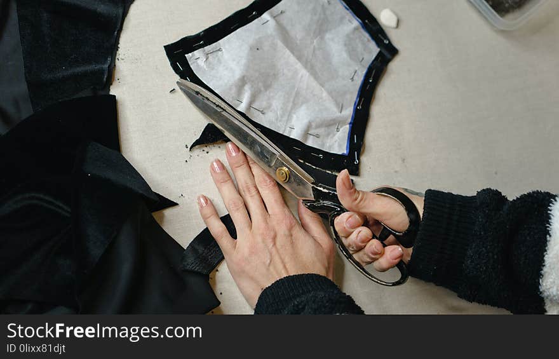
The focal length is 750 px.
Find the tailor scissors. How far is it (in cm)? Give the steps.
Position in the image: (298, 176)
Edges: (176, 83), (407, 270)
Size in pixels = √((407 − 176)² + (270 − 83)²) = 297 px
True size ≈ 25.7 cm
Depth = focal length × true size / size in pixels = 750 × 25.7 / 297 = 64.9 cm
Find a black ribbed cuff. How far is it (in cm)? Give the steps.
Position in the image: (444, 239)
Edges: (435, 283), (451, 193)
Size in pixels = √((451 − 435)² + (283 − 193)²) = 91 px
True size ≈ 7.8 cm
Depth = focal length × true size / size in pixels = 750 × 7.8 / 91 = 64.3 cm
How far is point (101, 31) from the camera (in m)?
0.70
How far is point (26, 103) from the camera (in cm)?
67.8
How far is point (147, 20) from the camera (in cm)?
72.0
